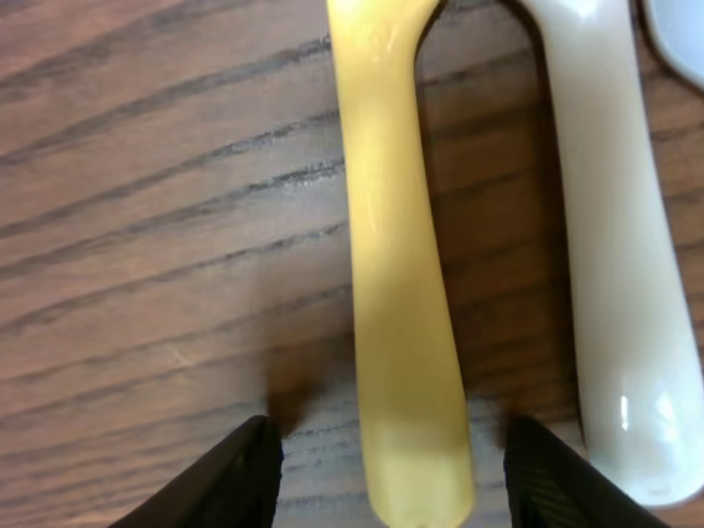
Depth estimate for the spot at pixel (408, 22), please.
0.073 metres
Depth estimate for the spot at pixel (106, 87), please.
0.085 metres
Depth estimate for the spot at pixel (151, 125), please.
0.086 metres
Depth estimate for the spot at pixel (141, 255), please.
0.094 metres
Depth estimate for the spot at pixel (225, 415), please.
0.102 metres
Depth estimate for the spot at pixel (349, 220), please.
0.087 metres
